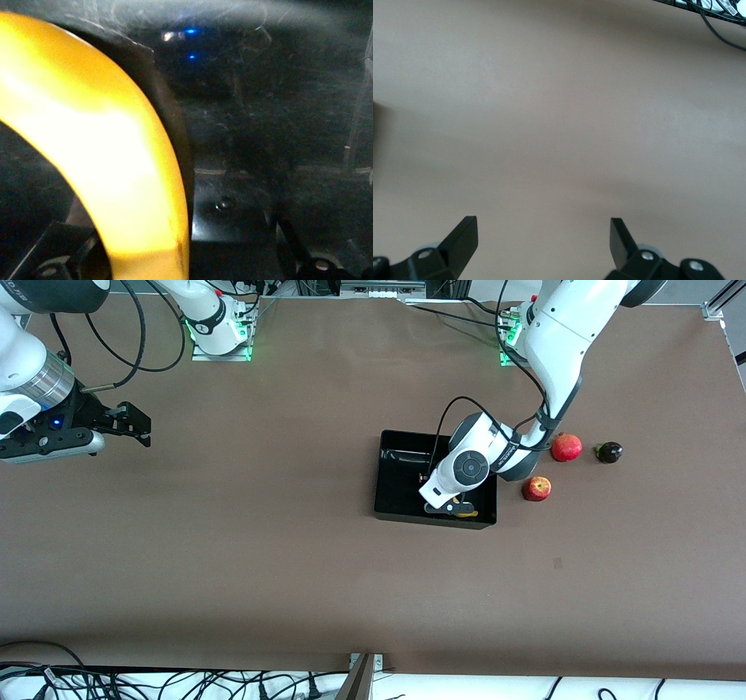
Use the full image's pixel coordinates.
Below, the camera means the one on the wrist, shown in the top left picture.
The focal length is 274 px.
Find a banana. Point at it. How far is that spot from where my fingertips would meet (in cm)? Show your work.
Where the fingertips would meet: at (197, 227), depth: about 16.4 cm
Banana: at (93, 157), depth: about 9.4 cm
Ahead = object depth - fingertip depth = 9.4 - 16.4 = -7.0 cm
Right of the fingertips: about -3.2 cm
Down from the fingertips: about -5.1 cm
Distance = sqrt(ahead^2 + right^2 + down^2) = sqrt((-7.0)^2 + (-3.2)^2 + (-5.1)^2) = 9.2 cm
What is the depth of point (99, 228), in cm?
10.6
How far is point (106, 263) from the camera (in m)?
0.135
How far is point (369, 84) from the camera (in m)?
0.121
